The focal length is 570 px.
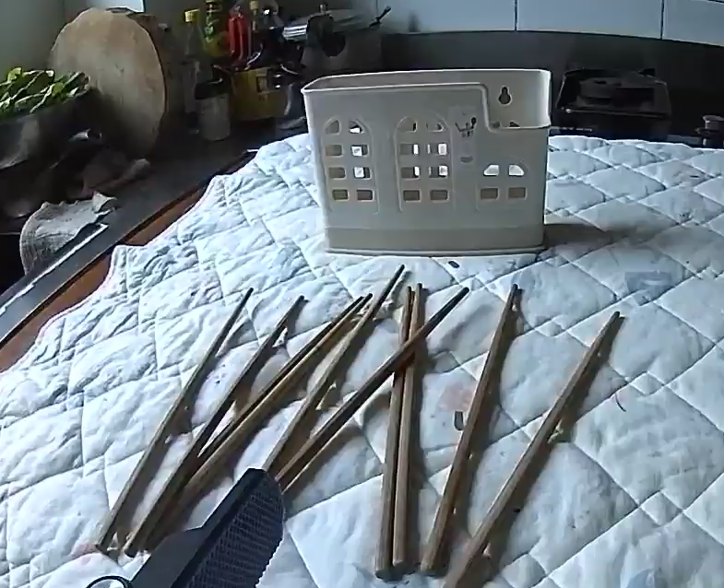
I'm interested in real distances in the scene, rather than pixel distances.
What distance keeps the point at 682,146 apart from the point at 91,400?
28.57 inches

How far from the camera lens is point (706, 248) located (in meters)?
0.423

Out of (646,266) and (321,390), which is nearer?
(321,390)

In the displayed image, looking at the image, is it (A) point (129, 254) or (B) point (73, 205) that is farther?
(B) point (73, 205)

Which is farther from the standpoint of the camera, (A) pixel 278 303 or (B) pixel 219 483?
(A) pixel 278 303

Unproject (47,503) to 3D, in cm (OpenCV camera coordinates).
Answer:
(-19.6, 11.7, 28.6)

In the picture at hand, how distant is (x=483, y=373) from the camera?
0.324m

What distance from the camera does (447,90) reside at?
39.5 centimetres

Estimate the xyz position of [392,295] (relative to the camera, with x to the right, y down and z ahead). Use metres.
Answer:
(0.022, 0.001, 0.421)

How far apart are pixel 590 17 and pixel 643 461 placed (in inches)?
44.71

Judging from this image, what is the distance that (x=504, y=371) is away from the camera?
32.9 cm

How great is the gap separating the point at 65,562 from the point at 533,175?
0.414m

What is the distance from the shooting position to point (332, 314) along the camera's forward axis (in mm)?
411

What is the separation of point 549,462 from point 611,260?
22.7 cm

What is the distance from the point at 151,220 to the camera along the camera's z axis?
0.724 m

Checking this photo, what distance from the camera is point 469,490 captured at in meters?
0.259

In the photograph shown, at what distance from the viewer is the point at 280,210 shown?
23.79 inches

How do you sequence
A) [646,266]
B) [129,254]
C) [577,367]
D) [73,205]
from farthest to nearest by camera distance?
[73,205] > [129,254] > [646,266] > [577,367]

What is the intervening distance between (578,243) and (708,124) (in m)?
0.521

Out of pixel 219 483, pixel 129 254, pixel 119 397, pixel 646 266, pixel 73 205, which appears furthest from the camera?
pixel 73 205

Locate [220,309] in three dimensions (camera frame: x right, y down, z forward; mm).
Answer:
(-112, 11, 439)

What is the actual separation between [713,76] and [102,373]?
1.245 metres

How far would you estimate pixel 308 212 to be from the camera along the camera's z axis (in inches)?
23.07
